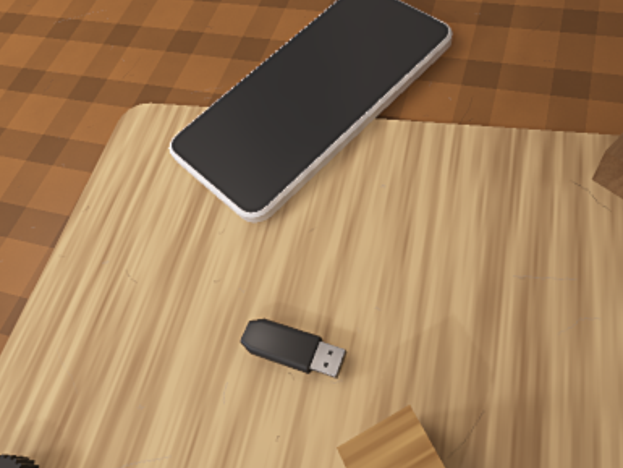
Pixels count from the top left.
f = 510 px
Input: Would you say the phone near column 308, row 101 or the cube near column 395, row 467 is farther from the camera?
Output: The phone.
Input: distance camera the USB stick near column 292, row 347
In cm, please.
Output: Roughly 22.0 cm.
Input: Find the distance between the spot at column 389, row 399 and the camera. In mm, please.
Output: Roughly 208 mm.
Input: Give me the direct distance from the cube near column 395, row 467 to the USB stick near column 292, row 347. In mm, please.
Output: Roughly 68 mm.
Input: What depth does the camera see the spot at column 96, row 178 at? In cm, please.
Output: Roughly 29.9 cm.
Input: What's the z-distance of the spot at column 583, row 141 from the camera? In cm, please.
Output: Roughly 24.1 cm.
